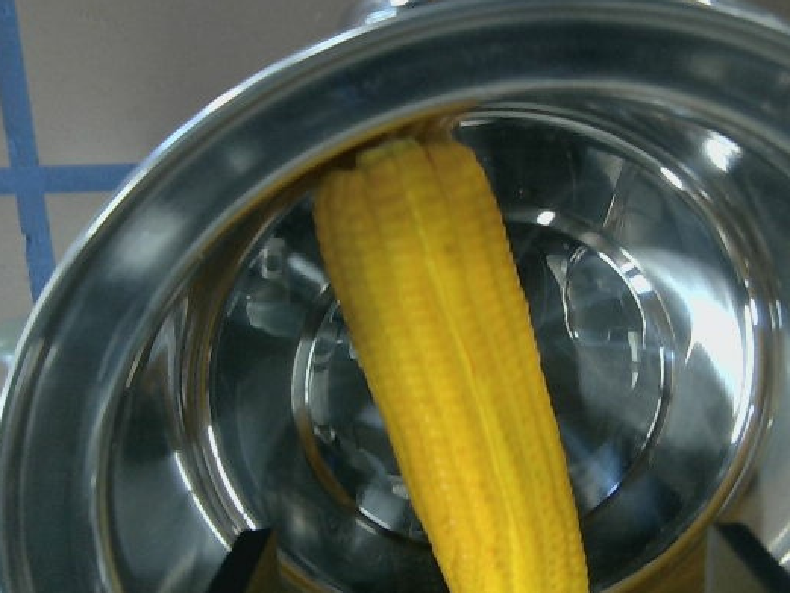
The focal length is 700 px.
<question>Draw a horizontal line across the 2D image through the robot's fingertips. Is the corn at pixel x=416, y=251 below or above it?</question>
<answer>The corn at pixel x=416, y=251 appears above the robot's fingertips in the 2D image.</answer>
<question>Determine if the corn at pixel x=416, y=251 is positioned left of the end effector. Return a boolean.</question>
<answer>True</answer>
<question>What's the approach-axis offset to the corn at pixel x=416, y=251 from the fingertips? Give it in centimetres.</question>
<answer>The corn at pixel x=416, y=251 is 2.7 centimetres ahead.</answer>
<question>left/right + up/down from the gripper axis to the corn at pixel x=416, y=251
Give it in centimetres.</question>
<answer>Move the gripper 1.6 centimetres left and 6.5 centimetres up.</answer>
